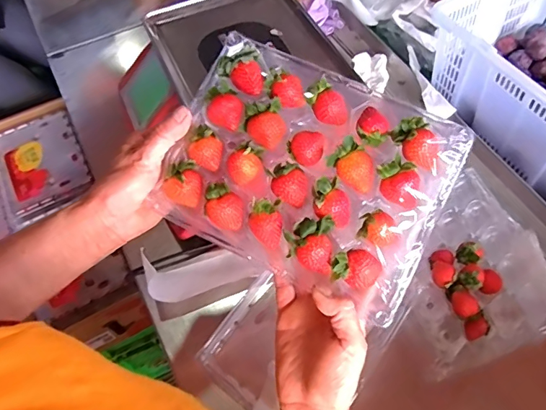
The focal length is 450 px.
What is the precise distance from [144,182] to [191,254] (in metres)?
0.252

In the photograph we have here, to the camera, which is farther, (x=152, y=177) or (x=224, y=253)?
(x=224, y=253)

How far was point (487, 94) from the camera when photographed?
1.953 ft

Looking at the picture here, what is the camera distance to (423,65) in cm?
78.0

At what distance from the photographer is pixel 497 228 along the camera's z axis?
0.566 meters

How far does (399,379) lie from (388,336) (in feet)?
0.210

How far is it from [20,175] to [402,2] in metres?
0.774

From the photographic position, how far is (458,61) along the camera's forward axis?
2.084 ft

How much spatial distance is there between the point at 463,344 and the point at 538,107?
1.010ft

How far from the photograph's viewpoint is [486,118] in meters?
0.629

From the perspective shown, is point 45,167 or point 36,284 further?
point 45,167

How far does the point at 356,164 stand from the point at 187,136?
5.90 inches

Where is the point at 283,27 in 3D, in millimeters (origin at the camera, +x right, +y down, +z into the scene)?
(17, -281, 704)

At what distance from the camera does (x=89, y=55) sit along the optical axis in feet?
2.843

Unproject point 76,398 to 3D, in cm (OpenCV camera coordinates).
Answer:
(-10.5, 10.4, 24.8)

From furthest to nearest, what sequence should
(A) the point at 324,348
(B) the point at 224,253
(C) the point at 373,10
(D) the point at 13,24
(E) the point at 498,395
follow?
(D) the point at 13,24 > (C) the point at 373,10 > (B) the point at 224,253 > (E) the point at 498,395 > (A) the point at 324,348

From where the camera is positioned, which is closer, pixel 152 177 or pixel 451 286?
pixel 152 177

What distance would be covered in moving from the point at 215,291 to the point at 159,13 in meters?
0.418

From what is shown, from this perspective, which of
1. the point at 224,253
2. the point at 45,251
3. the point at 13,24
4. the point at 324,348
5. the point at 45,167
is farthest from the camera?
the point at 13,24

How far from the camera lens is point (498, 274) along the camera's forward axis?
1.741 ft

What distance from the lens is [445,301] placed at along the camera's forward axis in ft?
1.775

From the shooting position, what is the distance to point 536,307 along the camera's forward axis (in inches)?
20.16

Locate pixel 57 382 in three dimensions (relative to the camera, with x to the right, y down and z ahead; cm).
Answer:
(-11.6, 9.6, 25.0)
